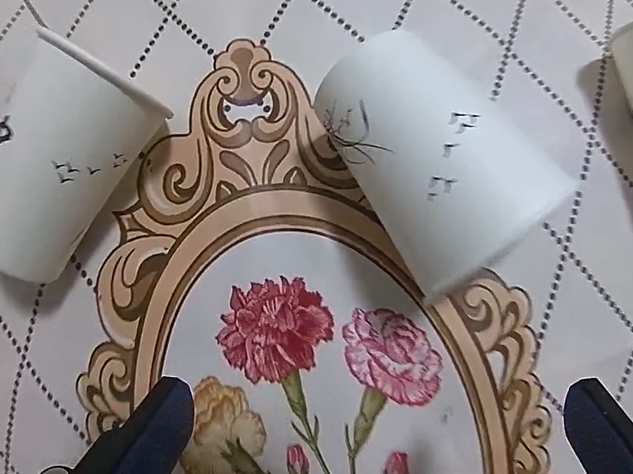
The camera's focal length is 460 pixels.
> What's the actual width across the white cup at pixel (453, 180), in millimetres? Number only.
56
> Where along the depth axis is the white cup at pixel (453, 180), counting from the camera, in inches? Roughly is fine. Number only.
5
